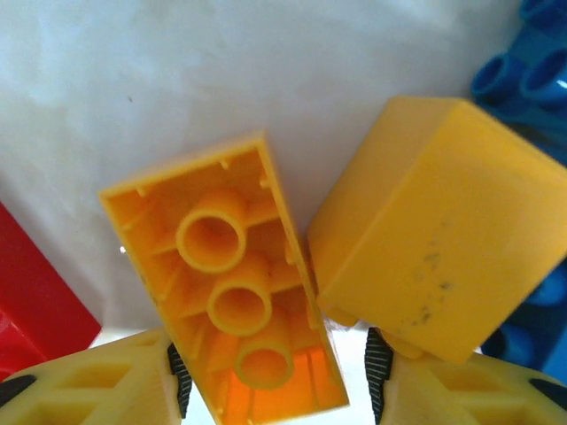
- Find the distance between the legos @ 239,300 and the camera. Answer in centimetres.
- 7.7 cm
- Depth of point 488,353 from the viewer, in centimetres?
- 7.8 cm
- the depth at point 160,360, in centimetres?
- 7.1 cm
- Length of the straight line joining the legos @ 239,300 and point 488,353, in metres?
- 0.057 m
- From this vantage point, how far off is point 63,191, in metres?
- 0.087 m
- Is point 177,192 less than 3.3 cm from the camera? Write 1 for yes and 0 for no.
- 0
